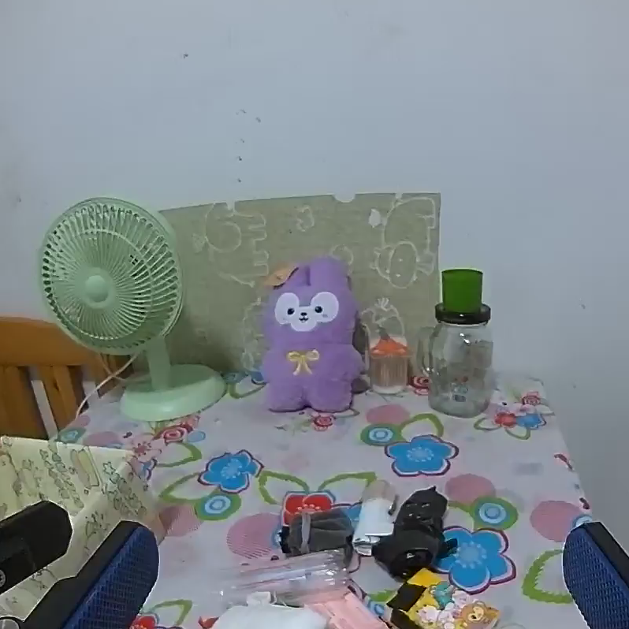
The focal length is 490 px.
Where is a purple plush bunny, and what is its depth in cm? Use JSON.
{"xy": [310, 364], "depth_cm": 64.1}
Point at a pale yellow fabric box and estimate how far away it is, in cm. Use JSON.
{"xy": [3, 467], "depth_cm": 40.9}
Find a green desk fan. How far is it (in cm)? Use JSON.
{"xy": [109, 268], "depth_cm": 52.3}
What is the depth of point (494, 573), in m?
0.376
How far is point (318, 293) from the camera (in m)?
0.670
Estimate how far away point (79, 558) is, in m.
0.299
